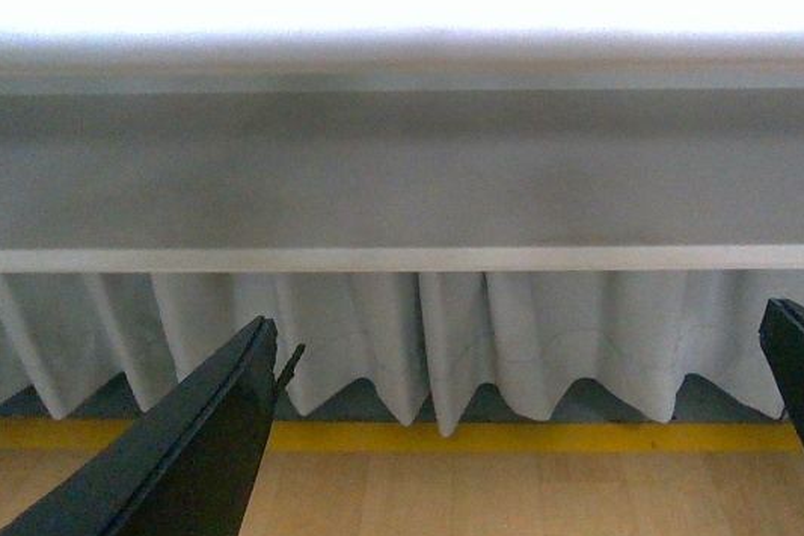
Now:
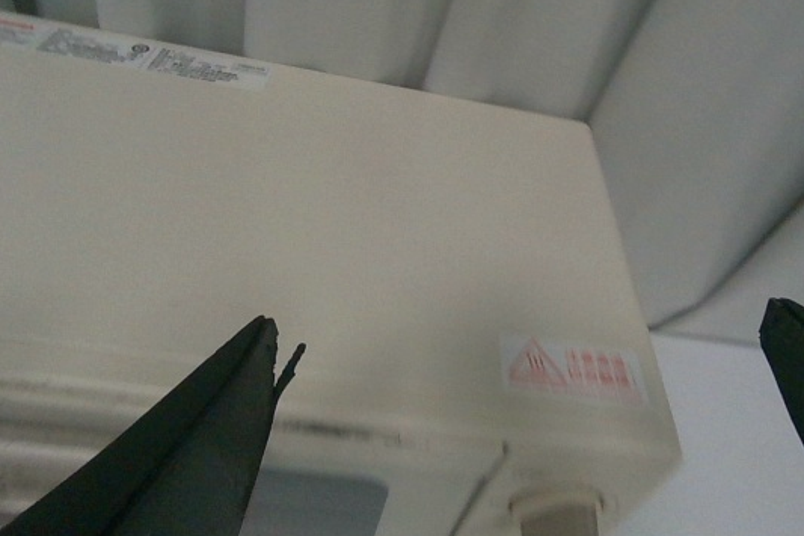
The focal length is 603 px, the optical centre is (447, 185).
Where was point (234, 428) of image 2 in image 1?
on the gripper
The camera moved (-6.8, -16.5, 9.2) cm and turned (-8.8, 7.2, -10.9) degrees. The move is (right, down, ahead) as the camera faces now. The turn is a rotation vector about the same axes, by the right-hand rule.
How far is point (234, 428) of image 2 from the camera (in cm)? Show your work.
Same point in image 1: it moves with the camera, so can't triangulate
Depth ~ 8.3 cm
